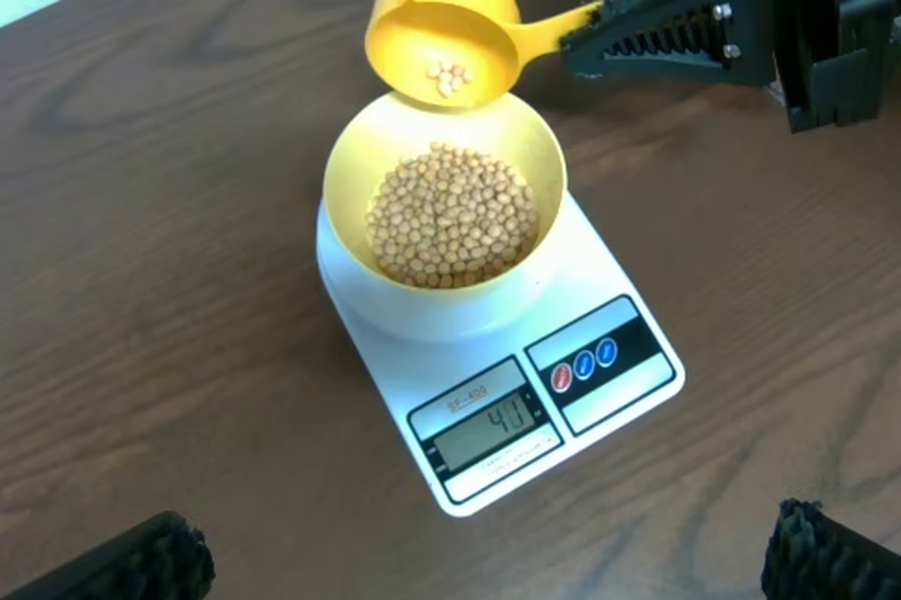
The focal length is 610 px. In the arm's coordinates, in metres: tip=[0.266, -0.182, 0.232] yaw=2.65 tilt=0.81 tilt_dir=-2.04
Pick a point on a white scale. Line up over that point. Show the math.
White scale: pixel (507, 394)
Where the gripper would land: (495, 554)
Error right in the picture ≈ 0.006 m
Error up in the picture ≈ 0.082 m
Picture right, in the arm's axes = (cos(yaw), sin(yaw)) = (cos(2.65), sin(2.65)) = (-0.882, 0.472)
Picture up, in the arm's axes = (-sin(yaw), cos(yaw)) = (-0.472, -0.882)
Move = error right * picture right + error up * picture up = 0.006 * (-0.882, 0.472) + 0.082 * (-0.472, -0.882) = (-0.044, -0.069) m
Goal = tip + move = (0.266, -0.182) + (-0.044, -0.069) = (0.222, -0.251) m
Length of the move = sqrt((-0.044)^2 + (-0.069)^2) = 0.082 m
Lined up to begin with (within 0.02 m)? 0.082 >= 0.02, so no
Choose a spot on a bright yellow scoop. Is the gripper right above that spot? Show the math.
Bright yellow scoop: pixel (470, 34)
Where the gripper would land: (495, 554)
Error right in the picture ≈ -0.009 m
Error up in the picture ≈ 0.196 m
Picture right, in the arm's axes = (cos(yaw), sin(yaw)) = (cos(2.65), sin(2.65)) = (-0.882, 0.472)
Picture up, in the arm's axes = (-sin(yaw), cos(yaw)) = (-0.472, -0.882)
Move = error right * picture right + error up * picture up = -0.009 * (-0.882, 0.472) + 0.196 * (-0.472, -0.882) = (-0.085, -0.177) m
Goal = tip + move = (0.266, -0.182) + (-0.085, -0.177) = (0.181, -0.359) m
Length of the move = sqrt((-0.085)^2 + (-0.177)^2) = 0.196 m
Lined up (within 0.02 m)? 0.196 >= 0.02, so no
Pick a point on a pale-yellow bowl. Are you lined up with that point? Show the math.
Pale-yellow bowl: pixel (391, 133)
Where the gripper would land: (495, 554)
Error right in the picture ≈ -0.056 m
Error up in the picture ≈ 0.212 m
Picture right, in the arm's axes = (cos(yaw), sin(yaw)) = (cos(2.65), sin(2.65)) = (-0.882, 0.472)
Picture up, in the arm's axes = (-sin(yaw), cos(yaw)) = (-0.472, -0.882)
Move = error right * picture right + error up * picture up = -0.056 * (-0.882, 0.472) + 0.212 * (-0.472, -0.882) = (-0.051, -0.213) m
Goal = tip + move = (0.266, -0.182) + (-0.051, -0.213) = (0.215, -0.395) m
Length of the move = sqrt((-0.051)^2 + (-0.213)^2) = 0.219 m
Lined up (within 0.02 m)? 0.219 >= 0.02, so no
